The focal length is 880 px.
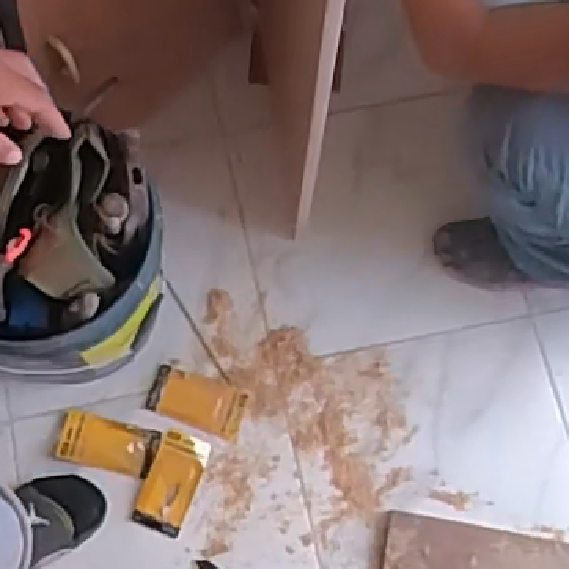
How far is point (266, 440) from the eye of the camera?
3.999 feet

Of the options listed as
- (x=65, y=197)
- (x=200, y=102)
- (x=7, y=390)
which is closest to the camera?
(x=65, y=197)

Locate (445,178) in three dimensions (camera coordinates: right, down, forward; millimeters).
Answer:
(240, -158, 1325)

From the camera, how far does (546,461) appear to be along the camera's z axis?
4.049 feet

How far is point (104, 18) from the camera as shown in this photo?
3.222 ft

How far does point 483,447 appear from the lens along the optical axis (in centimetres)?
123.3

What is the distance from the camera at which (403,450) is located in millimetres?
1226

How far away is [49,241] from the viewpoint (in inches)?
37.00

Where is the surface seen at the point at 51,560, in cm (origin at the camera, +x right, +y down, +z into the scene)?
(-30.8, 36.4, 114.2)

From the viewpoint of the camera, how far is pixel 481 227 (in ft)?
4.24

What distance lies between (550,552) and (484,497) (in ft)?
0.35

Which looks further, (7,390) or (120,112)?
(7,390)

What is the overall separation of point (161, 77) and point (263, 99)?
347mm

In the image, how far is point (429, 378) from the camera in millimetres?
1257

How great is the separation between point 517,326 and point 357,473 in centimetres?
31.8

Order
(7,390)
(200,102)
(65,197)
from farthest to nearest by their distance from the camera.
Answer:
(200,102)
(7,390)
(65,197)

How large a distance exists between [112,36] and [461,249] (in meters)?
0.57

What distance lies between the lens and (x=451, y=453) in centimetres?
122.9

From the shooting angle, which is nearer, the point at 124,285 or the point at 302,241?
the point at 124,285

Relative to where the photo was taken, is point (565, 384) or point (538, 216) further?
point (565, 384)

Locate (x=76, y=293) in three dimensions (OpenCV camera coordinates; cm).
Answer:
(-23.1, 1.0, 96.3)

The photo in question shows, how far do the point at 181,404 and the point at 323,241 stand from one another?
32.2 centimetres

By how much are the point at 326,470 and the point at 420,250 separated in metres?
0.35
